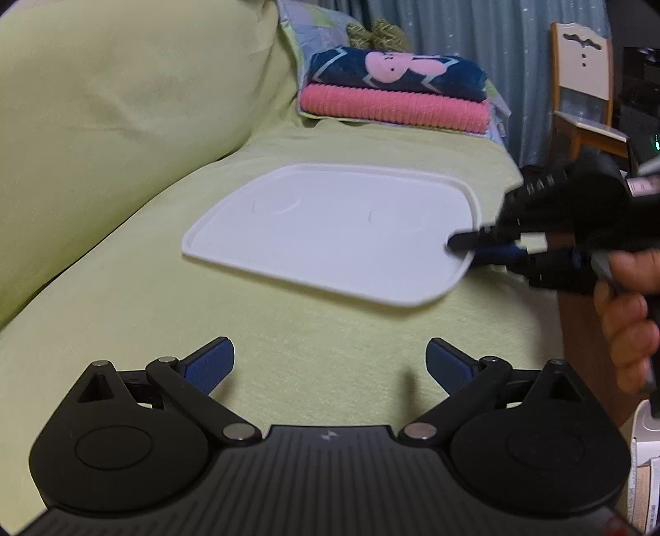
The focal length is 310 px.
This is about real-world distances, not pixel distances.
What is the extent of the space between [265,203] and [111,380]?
305 mm

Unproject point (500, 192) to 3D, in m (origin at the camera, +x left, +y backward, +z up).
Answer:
(-0.227, -0.364, 0.099)

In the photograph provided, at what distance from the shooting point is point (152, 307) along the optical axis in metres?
0.243

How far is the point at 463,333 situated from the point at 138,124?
0.509 m

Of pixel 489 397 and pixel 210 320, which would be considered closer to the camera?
pixel 489 397

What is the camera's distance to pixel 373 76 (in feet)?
2.189

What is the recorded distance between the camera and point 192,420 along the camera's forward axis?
6.6 centimetres

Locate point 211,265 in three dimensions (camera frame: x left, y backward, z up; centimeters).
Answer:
(11.3, -28.0, 0.1)

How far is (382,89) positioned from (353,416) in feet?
2.466

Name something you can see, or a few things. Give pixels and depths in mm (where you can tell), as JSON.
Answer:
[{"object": "yellow-green sofa seat", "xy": [288, 354], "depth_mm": 198}, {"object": "flat white plastic lid", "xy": [330, 230], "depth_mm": 298}, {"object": "wooden chair", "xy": [585, 83]}, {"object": "pink towel", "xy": [392, 109], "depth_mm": 680}]

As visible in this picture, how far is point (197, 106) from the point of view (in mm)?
482

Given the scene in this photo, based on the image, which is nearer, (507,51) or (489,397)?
(489,397)

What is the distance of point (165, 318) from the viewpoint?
0.231 m

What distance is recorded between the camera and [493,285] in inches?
9.04

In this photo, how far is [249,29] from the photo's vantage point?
1.780 feet

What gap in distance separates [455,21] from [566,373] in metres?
1.730

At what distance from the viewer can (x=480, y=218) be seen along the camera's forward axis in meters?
0.283

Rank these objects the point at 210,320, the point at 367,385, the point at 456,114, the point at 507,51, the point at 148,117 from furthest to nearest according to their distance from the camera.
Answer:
the point at 507,51 > the point at 456,114 > the point at 148,117 > the point at 210,320 > the point at 367,385
